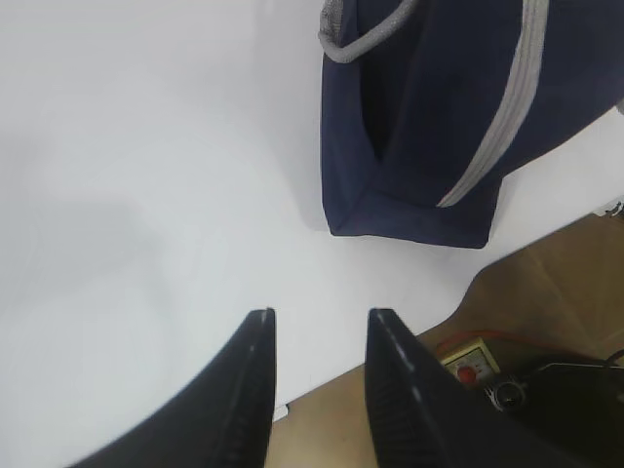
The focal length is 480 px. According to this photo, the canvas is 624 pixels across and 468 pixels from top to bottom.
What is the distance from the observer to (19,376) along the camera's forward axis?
0.429m

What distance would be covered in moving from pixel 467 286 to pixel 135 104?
372 millimetres

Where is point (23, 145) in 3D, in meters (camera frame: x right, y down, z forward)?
(-0.296, -0.074, 0.498)

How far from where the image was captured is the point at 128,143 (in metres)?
0.486

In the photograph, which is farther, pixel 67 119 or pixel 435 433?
pixel 67 119

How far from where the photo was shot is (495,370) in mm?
1023

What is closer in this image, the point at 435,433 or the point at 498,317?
the point at 435,433

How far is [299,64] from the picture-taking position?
49.2 cm

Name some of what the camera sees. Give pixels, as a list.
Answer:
- red button (467,373)

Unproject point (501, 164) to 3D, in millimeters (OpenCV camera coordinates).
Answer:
(114, -32, 290)

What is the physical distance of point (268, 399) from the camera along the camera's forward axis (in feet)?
0.351

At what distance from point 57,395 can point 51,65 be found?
34.0 centimetres

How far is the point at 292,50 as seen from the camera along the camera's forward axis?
49.7cm

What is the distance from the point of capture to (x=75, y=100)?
0.507m

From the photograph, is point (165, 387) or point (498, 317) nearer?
point (165, 387)

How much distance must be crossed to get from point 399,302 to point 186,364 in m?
0.191

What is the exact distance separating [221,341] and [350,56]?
0.849ft

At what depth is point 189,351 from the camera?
41.9cm
